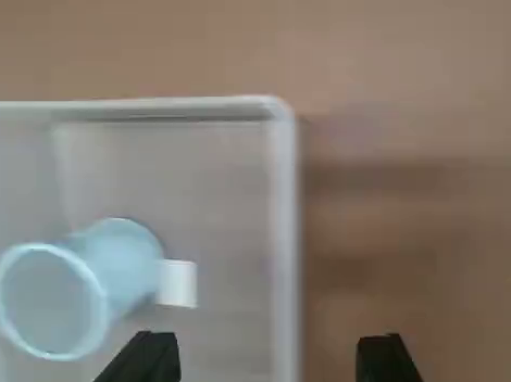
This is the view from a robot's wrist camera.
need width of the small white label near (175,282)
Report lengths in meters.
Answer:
It measures about 0.037m.
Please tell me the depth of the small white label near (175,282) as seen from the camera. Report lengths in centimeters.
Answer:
That's 39.1cm.
